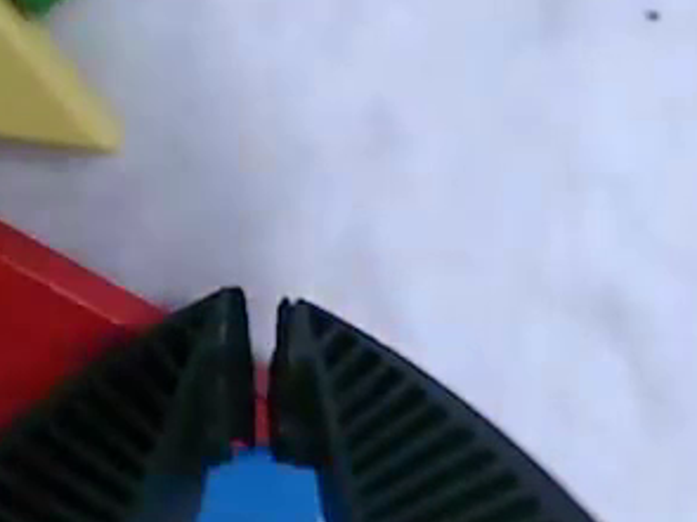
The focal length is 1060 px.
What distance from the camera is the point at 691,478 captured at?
0.141 meters

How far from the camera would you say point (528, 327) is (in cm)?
13.2

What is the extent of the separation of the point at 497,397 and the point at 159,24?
62 millimetres

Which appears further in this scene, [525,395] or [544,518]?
[525,395]

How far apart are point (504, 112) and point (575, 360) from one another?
33mm

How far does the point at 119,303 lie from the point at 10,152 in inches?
0.85

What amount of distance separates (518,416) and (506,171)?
0.106 ft

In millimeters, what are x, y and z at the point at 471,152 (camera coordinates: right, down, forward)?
(14, -13, 124)

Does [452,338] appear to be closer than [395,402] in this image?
No

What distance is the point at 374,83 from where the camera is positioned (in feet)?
0.395

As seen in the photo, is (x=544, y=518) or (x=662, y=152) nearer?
(x=544, y=518)

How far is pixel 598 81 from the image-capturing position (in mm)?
121

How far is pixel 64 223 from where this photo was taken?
12.5cm

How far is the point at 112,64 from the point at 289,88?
0.066 feet

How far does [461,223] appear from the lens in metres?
0.127

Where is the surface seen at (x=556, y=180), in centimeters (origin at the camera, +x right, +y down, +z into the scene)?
(2.4, -0.9, 12.5)

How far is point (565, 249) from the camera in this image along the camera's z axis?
12.9 cm

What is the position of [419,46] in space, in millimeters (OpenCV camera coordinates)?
(8, -24, 119)

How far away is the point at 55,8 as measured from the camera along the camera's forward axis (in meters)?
0.115

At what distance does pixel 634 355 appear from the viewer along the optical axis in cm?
13.4
